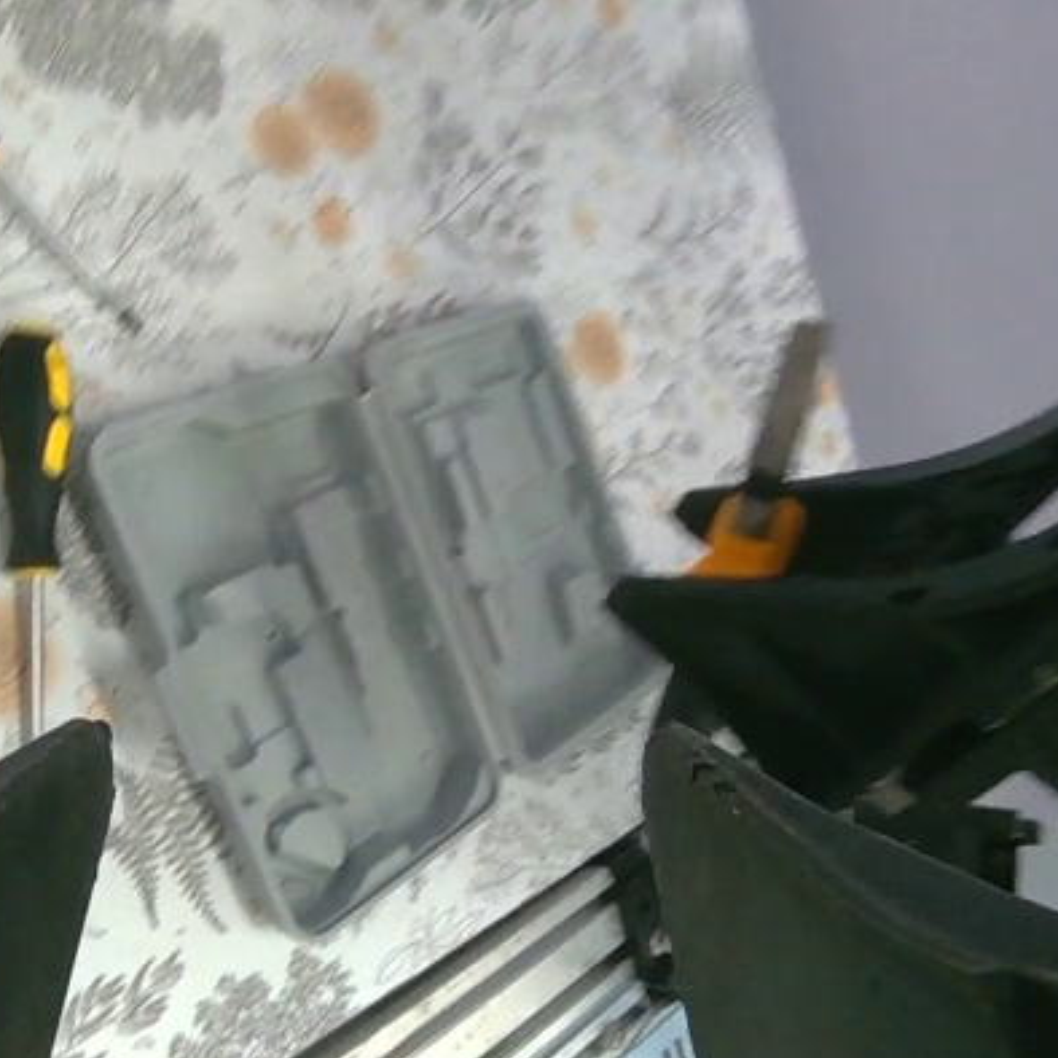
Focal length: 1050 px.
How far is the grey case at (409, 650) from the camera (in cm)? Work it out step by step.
Physical span ≈ 19.7 cm
Endpoints: (293, 373), (477, 813)
Apparent span = sqrt((477 - 293)^2 + (813 - 373)^2) = 477 px
Depth = focal length * physical span / apparent span = 1050 * 19.7 / 477 = 43.4 cm
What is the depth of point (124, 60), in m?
0.398
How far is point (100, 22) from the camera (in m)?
0.394
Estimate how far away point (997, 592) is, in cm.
21.6
